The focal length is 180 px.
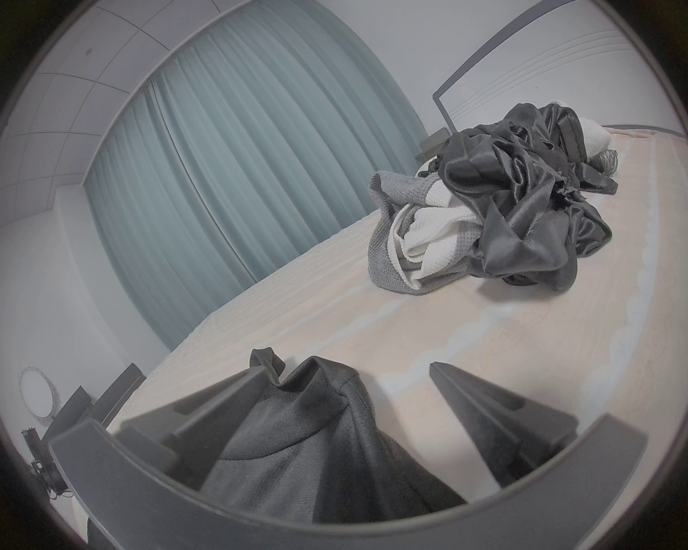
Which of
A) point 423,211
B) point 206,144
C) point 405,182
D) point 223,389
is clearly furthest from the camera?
point 206,144

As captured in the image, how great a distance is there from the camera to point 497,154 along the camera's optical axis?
9.6cm

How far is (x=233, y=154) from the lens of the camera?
108.1 cm

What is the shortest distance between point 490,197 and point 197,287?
6.282 ft

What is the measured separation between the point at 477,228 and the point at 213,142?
1.713 meters

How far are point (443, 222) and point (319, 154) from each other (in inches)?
51.25

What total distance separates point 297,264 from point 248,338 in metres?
0.489

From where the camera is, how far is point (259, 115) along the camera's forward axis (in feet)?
3.281

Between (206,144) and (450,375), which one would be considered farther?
(206,144)

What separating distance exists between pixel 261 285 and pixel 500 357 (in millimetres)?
900

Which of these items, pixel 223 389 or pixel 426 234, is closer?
pixel 223 389

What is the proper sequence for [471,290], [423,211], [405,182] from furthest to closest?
[405,182] → [423,211] → [471,290]

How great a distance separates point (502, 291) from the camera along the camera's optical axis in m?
0.110

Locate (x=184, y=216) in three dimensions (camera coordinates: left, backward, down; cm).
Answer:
(130.3, -118.4, -47.4)

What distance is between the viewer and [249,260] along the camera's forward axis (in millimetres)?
1342

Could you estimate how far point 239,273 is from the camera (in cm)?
136.7

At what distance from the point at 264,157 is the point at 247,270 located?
33.86 inches

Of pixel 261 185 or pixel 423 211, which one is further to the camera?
pixel 261 185

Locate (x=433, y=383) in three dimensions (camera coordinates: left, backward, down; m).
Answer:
(-0.050, -0.088, 0.060)

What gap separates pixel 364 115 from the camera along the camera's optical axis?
1.070 metres

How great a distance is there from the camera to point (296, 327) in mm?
243

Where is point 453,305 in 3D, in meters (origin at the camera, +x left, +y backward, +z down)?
(-0.084, -0.130, 0.024)

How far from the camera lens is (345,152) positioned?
1142 mm
